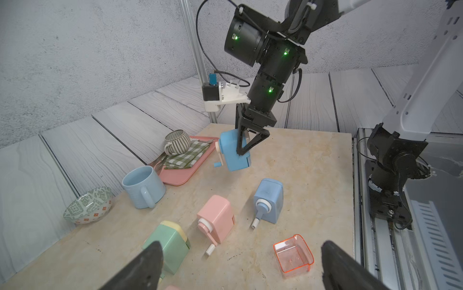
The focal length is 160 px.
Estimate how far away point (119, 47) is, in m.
0.534
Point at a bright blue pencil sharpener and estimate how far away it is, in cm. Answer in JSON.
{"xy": [233, 150], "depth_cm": 35.9}
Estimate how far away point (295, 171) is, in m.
0.503
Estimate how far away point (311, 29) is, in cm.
24.5
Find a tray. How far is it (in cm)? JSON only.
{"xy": [293, 256], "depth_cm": 31.7}
